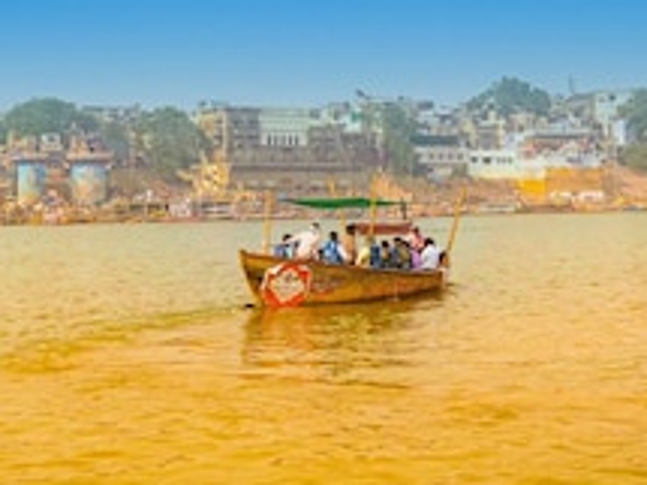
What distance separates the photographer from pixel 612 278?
1105 inches

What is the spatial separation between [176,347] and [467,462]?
8.46 metres

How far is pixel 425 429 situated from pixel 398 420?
53cm

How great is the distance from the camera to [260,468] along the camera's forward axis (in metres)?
8.24

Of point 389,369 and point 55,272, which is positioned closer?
point 389,369

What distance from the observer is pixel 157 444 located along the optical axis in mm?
9237

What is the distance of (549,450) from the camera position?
845 cm

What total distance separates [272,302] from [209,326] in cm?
175

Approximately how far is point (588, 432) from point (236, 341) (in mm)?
8113

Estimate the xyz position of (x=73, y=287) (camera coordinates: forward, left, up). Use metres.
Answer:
(29.70, 6.13, -1.11)

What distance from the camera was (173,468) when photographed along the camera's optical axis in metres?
8.33

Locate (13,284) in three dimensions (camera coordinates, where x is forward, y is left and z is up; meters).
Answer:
(31.12, 7.95, -1.08)

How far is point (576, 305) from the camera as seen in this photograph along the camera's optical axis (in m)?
20.9

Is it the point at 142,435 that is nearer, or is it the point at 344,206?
the point at 142,435

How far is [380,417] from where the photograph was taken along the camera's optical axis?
10195mm

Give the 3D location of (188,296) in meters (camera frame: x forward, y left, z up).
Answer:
(25.42, 2.85, -1.15)

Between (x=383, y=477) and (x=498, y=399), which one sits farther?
(x=498, y=399)

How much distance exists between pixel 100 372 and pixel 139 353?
1.70 meters

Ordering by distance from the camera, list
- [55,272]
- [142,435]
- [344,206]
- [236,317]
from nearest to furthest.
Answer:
[142,435] → [236,317] → [344,206] → [55,272]

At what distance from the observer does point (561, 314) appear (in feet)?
62.9

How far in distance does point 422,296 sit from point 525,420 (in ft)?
43.9

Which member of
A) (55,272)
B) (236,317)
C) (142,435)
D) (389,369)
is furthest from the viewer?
(55,272)

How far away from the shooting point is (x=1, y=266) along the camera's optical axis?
41.1m
